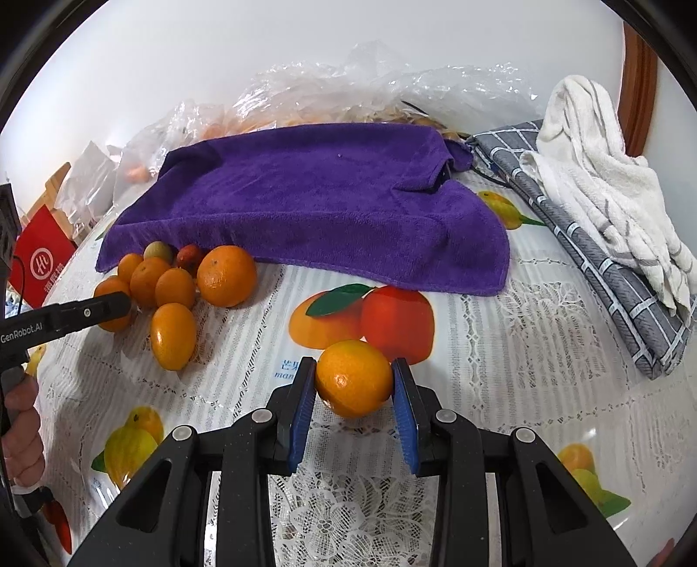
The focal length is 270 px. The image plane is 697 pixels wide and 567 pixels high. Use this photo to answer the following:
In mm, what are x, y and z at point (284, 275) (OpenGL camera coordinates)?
(-47, 15, -178)

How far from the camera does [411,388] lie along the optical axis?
0.297 feet

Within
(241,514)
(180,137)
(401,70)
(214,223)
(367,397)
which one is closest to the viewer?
(241,514)

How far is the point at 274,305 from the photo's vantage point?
0.535 feet

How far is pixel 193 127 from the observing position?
12.27 inches

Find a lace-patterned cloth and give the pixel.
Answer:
(501, 349)

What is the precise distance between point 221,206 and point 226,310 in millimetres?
134

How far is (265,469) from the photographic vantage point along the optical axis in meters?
0.060

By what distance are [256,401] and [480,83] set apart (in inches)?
14.55

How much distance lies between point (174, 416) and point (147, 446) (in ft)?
0.094

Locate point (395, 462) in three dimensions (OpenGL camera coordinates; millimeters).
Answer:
(19, -75, -104)

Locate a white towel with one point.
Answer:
(601, 175)

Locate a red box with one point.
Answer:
[44,262]

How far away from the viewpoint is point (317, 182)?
0.811ft

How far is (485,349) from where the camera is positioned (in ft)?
0.442

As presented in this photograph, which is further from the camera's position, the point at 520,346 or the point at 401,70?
the point at 401,70

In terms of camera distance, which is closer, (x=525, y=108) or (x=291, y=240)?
(x=291, y=240)

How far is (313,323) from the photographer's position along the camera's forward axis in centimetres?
15.3

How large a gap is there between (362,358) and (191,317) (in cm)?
10.7

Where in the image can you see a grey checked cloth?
(610, 271)

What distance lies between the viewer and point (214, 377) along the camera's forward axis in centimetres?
13.4
